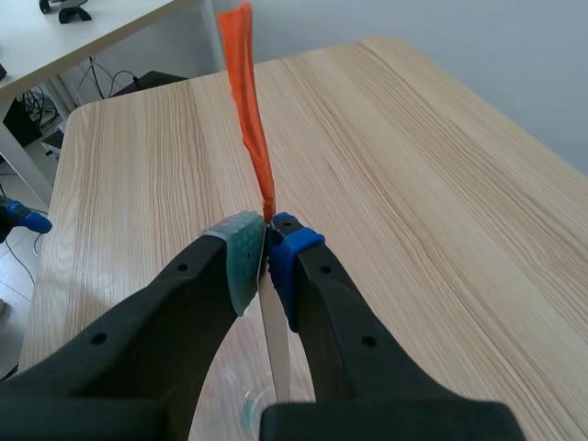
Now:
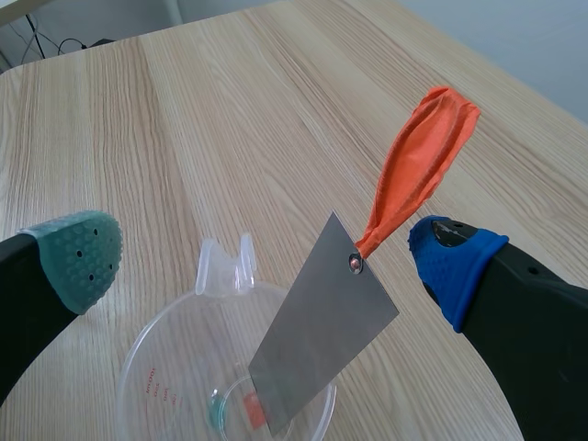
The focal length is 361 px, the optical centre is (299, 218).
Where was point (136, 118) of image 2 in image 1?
[185, 155]
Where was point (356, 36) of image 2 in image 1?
[383, 87]
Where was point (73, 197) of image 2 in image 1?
[131, 223]
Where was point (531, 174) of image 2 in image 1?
[535, 224]
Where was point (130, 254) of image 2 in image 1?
hidden
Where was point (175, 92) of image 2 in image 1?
[219, 133]
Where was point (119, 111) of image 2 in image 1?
[171, 148]
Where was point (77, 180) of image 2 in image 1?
[135, 208]
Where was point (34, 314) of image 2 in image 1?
on the gripper
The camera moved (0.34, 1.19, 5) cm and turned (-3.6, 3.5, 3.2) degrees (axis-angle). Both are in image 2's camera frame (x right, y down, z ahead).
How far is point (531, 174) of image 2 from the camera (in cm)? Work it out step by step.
Same point in image 1: (535, 224)
Lens distortion: small
Without the rotation = (535, 224) rotated by (3.6, -3.5, -3.2) degrees = (504, 189)
Shift in x = 504 − 531 = -27 px
Pixels from centre = 504 − 299 = 205 px
Depth = (focal length × move right − pixels from centre × move ahead) / shift = (361 × 0.34 − 205 × 5) / (-27) = (122.74 − 1025) / (-27) = -902.26 / (-27) = 33.4 cm
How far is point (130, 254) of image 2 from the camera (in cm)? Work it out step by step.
Same point in image 1: hidden, so can't triangulate
Estimated depth ≈ 30.5 cm
